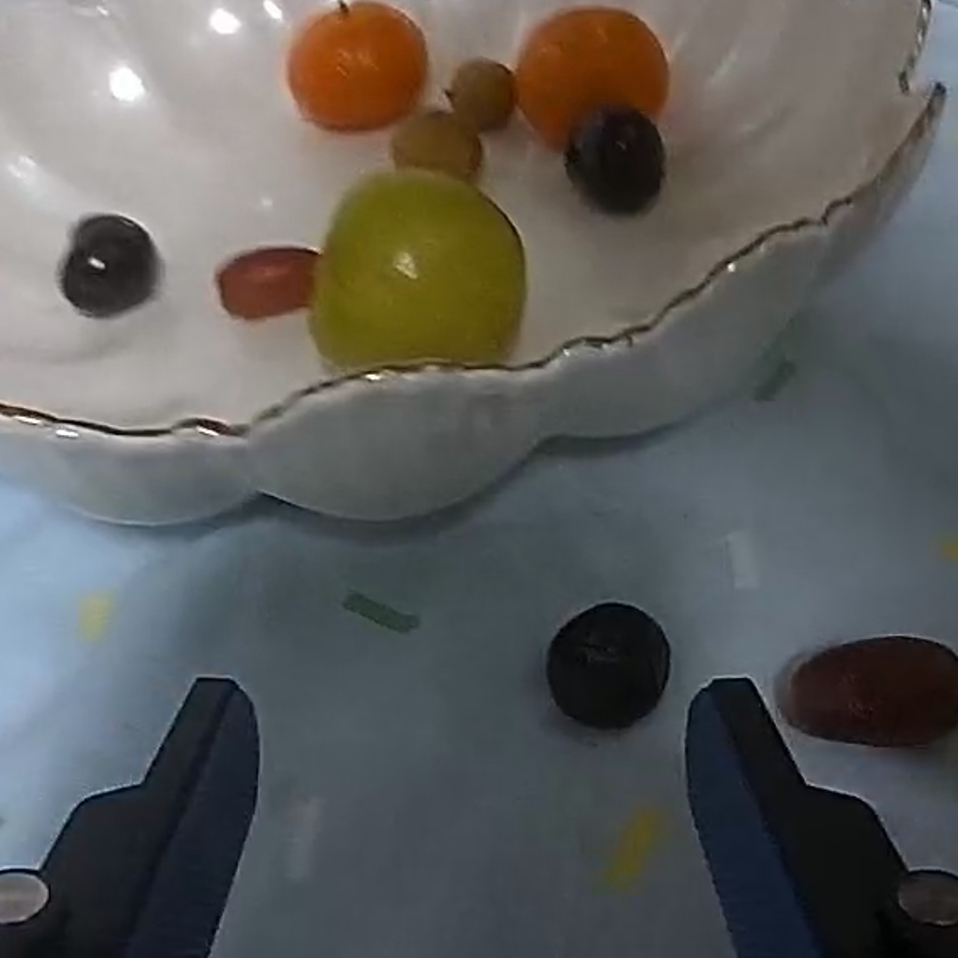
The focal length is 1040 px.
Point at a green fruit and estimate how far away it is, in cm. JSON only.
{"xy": [420, 275], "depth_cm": 20.2}
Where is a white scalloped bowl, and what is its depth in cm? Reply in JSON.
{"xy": [149, 100], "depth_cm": 32.0}
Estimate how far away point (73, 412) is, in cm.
23.0
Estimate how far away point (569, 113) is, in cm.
28.2
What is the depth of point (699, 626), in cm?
18.6
